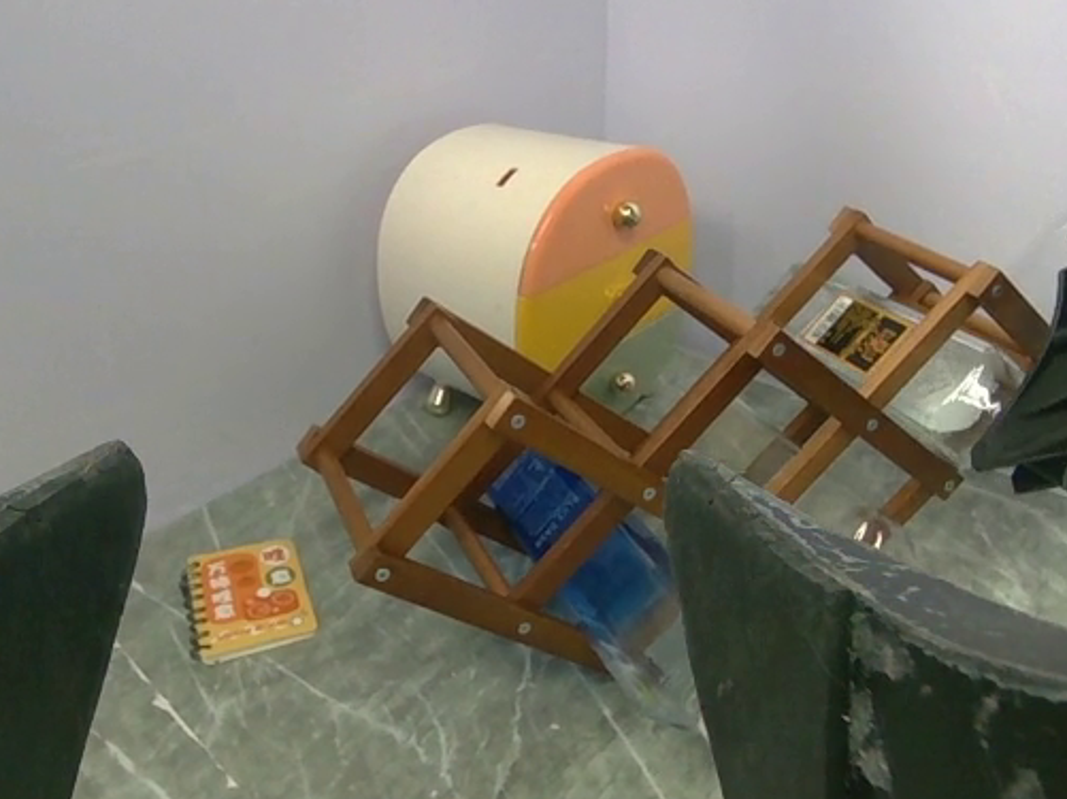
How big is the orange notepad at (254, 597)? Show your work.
Physical size ≈ 8.2 cm
Opposite edges: (190, 613), (304, 585)
Apparent size = √((304 − 190)² + (613 − 585)²) = 117 px
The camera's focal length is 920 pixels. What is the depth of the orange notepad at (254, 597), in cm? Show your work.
Depth = focal length × physical size ÷ apparent size = 920 × 8.2 ÷ 117 = 64.5 cm
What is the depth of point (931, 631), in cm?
7.7
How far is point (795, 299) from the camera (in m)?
0.63
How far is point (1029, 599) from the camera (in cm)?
61.7
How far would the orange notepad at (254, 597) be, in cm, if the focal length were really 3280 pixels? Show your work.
Depth = focal length × physical size ÷ apparent size = 3280 × 8.2 ÷ 117 = 229.9 cm
